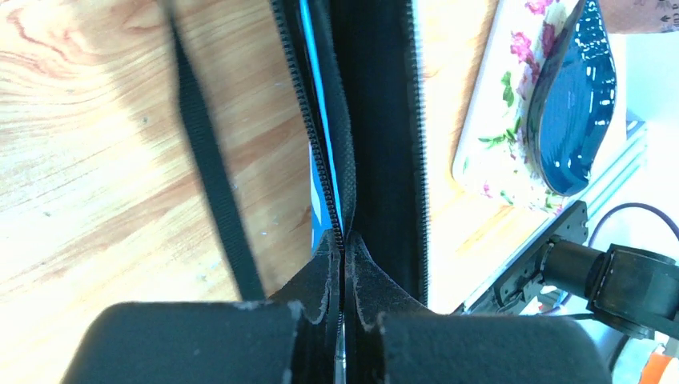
In the actual world, the spot at 195,287 is how far from the spot at 266,59 in inches?
Approx. 6.2 inches

How far is it from the spot at 469,244 over to the spot at 99,118 in inches?
Approx. 13.5 inches

please estimate depth for the spot at 266,59
(Unit: inches)
Approx. 8.8 inches

which one closer to camera, the spot at 450,29 or the spot at 469,244?
The spot at 450,29

which is nearer, the spot at 156,138 or the spot at 460,118
The spot at 156,138

How far away does the spot at 195,287 sit from the point where this was shot in inches?
Approx. 9.1 inches

distance camera the spot at 99,118
(Unit: inches)
Approx. 7.2 inches

